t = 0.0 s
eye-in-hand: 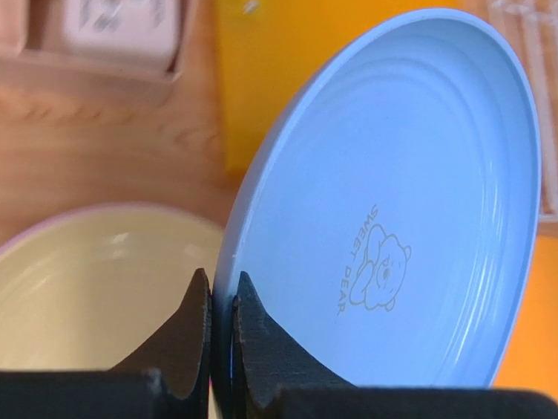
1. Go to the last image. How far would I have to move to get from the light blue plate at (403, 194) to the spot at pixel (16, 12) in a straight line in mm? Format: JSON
{"estimate_mm": 218}
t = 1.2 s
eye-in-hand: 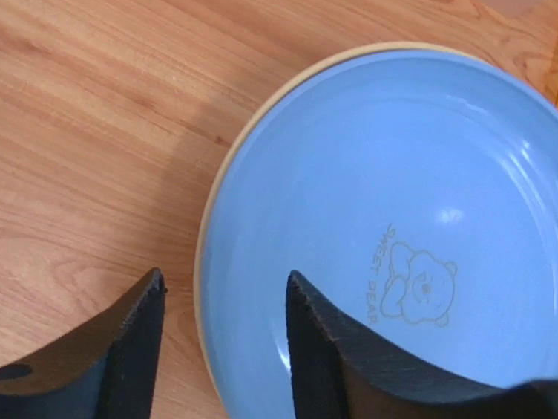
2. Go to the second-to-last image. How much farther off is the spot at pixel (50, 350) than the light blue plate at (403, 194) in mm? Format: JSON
{"estimate_mm": 50}
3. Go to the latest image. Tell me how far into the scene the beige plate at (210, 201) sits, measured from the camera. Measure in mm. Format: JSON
{"estimate_mm": 175}
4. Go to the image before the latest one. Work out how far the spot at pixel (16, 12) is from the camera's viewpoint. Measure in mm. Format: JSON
{"estimate_mm": 243}
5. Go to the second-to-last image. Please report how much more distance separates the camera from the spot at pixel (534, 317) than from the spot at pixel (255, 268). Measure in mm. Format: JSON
{"estimate_mm": 268}
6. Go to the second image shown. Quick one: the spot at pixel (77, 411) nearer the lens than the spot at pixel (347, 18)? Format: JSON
{"estimate": true}
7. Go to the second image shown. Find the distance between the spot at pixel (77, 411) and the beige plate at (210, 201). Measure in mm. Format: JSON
{"estimate_mm": 121}
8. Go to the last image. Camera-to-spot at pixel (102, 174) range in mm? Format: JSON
{"estimate_mm": 206}
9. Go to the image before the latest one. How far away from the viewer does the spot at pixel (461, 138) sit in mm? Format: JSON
{"estimate_mm": 200}
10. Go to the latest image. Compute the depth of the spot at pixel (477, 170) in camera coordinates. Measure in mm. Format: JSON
{"estimate_mm": 231}
